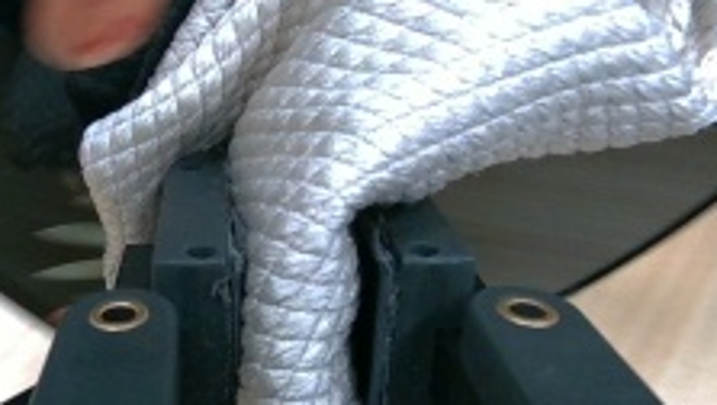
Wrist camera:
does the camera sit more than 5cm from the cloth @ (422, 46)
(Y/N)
Y
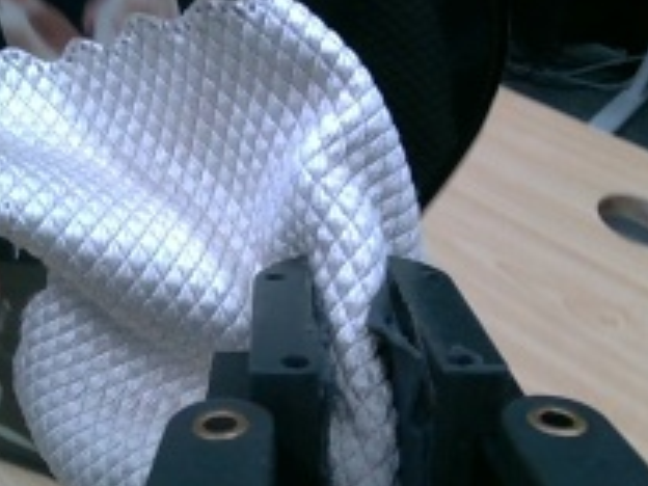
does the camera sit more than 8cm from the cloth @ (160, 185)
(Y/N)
Y
